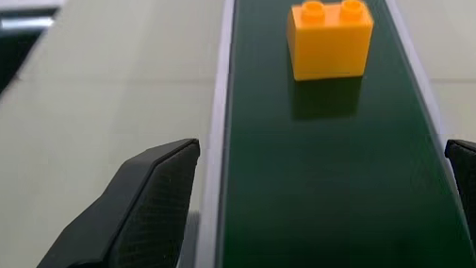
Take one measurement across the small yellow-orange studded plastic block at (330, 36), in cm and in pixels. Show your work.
True size ≈ 3.0 cm
Opposite edges: (328, 2), (333, 78)
Apparent size = √((333 − 328)² + (78 − 2)²) = 76 px
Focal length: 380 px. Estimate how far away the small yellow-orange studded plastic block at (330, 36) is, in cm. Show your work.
Distance from the camera = focal length × true size ÷ apparent size = 380 × 3.0 ÷ 76 = 15.0 cm
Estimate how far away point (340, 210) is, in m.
0.111
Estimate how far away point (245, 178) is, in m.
0.121
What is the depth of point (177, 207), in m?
0.086
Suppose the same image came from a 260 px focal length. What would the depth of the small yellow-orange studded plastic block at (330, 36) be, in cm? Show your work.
Distance from the camera = focal length × true size ÷ apparent size = 260 × 3.0 ÷ 76 = 10.3 cm
